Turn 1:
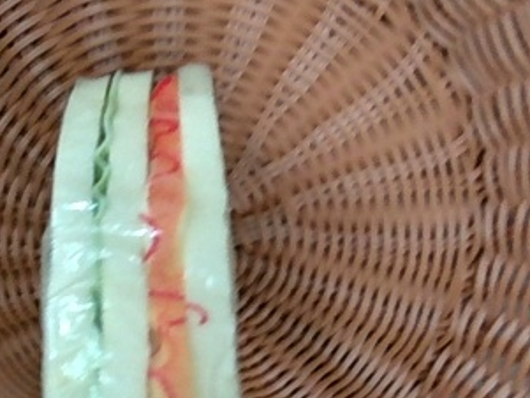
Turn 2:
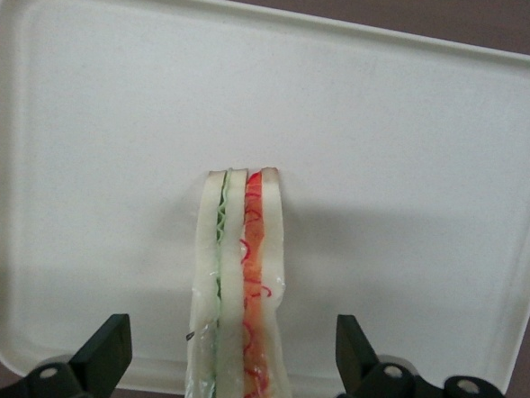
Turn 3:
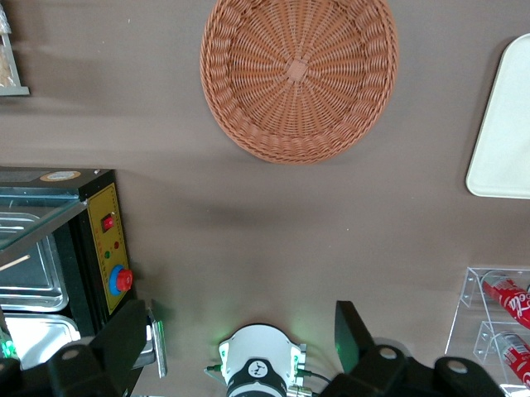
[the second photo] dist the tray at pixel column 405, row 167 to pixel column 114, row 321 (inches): 7.8
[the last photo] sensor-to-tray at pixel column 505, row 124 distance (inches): 21.4
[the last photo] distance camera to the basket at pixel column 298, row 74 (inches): 20.5
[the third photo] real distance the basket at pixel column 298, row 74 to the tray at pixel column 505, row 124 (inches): 14.3
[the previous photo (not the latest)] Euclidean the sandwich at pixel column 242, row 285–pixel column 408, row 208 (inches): 5.3
